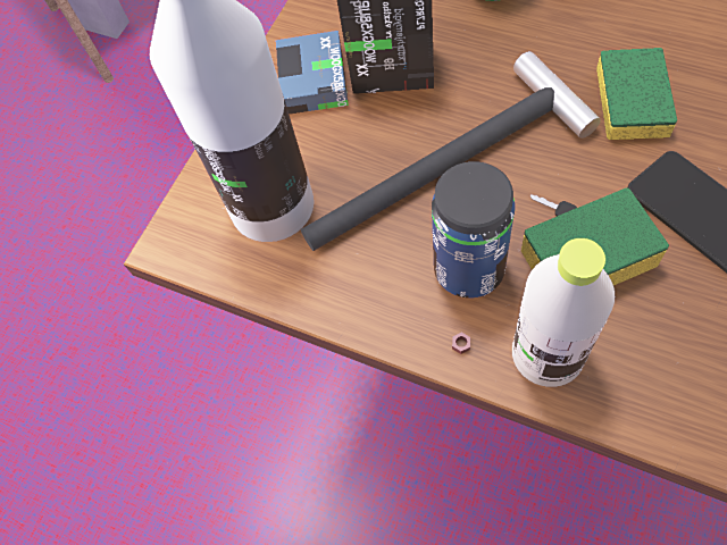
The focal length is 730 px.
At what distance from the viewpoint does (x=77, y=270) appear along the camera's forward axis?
1.852 m

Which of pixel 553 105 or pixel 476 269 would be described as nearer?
pixel 476 269

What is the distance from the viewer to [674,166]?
0.723 meters

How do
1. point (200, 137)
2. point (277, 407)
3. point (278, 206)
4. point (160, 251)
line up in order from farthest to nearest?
point (277, 407)
point (160, 251)
point (278, 206)
point (200, 137)

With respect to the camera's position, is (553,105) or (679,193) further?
(553,105)

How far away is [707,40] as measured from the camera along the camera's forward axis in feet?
2.620

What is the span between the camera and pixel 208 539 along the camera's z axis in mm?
1527

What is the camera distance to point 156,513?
156.2 cm

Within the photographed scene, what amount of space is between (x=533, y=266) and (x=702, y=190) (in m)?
0.185

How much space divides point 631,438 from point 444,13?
52.0 centimetres

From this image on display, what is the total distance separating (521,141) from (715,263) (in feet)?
0.732

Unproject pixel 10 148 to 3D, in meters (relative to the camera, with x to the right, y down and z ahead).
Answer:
(-0.990, -0.349, 2.054)

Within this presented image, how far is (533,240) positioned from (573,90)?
0.713ft

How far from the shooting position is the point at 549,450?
153.7 centimetres

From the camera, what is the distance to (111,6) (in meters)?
2.129

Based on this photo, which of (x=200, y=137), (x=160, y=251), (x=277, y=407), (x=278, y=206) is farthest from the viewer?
(x=277, y=407)

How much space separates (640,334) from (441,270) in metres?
0.188

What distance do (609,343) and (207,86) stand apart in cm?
41.0

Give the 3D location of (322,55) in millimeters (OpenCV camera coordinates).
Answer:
(-46, -241, 809)

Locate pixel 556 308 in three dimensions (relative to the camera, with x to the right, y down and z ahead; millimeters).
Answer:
(138, 26, 524)

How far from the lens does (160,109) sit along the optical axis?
6.760ft

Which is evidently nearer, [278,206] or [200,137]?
[200,137]

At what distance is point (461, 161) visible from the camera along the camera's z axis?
74.5 centimetres
